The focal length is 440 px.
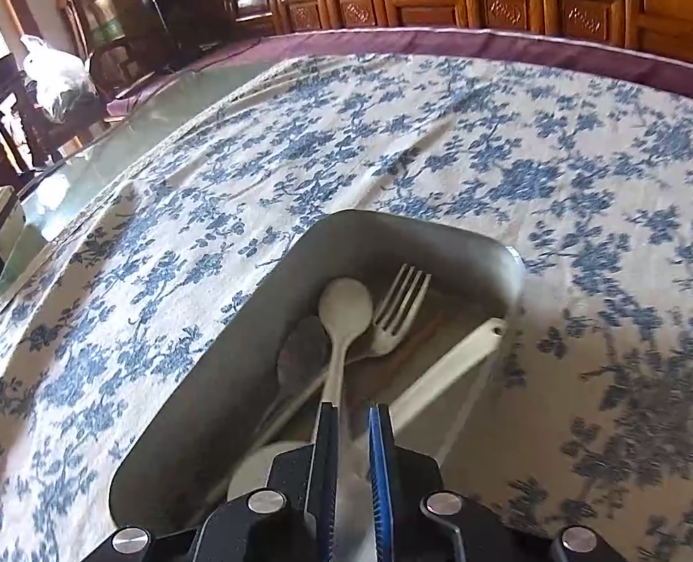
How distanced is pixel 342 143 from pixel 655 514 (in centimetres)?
40.2

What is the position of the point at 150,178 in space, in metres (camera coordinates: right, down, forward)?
(-0.242, -0.130, 0.492)

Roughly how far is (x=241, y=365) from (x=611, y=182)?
30.9 centimetres

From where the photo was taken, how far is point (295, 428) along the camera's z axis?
22.0 cm

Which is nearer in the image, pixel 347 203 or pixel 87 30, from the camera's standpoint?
pixel 347 203

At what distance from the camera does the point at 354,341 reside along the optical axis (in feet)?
0.767

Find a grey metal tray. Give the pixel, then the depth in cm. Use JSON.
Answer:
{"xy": [206, 378], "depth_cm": 20.0}

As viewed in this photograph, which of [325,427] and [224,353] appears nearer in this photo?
[325,427]

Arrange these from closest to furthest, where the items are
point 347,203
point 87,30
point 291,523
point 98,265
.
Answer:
point 291,523
point 347,203
point 98,265
point 87,30

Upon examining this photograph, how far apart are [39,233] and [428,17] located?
1.147m

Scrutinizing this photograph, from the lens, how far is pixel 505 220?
11.62 inches

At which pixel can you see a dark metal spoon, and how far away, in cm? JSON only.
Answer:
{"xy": [301, 357], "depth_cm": 24.1}

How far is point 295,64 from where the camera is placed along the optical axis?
0.654m

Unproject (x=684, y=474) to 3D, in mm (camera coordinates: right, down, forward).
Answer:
(164, 90, 148)

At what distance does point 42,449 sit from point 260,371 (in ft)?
0.614

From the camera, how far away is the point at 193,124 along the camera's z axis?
580mm

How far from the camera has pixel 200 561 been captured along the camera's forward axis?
0.058m

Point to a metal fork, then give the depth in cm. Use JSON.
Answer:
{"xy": [397, 300], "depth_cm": 24.6}

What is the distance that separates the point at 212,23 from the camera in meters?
1.562

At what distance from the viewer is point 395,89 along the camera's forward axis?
1.650ft
